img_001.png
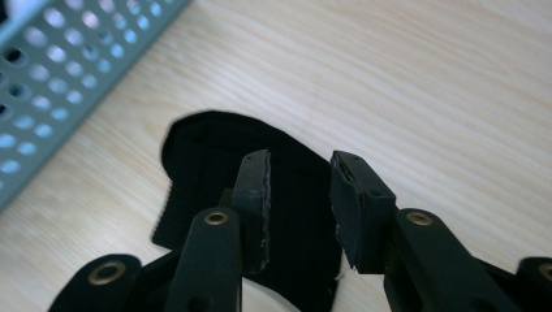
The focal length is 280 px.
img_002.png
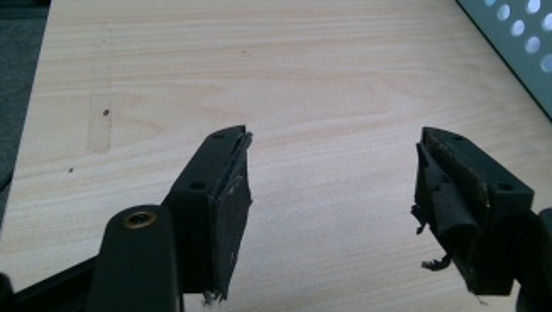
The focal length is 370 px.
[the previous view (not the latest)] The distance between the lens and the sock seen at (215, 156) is twenty centimetres.
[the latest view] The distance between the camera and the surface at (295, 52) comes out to twenty-one centimetres.
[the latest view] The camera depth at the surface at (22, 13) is one hundred eleven centimetres.
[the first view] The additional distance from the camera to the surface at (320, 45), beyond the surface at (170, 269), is seventeen centimetres.
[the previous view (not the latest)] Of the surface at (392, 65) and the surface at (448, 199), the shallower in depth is the surface at (448, 199).
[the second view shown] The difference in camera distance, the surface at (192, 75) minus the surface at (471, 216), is twelve centimetres.
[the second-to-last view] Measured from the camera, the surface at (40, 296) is eighteen centimetres away.
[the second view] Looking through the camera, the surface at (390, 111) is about nineteen centimetres away.
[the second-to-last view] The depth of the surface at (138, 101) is twenty-two centimetres.
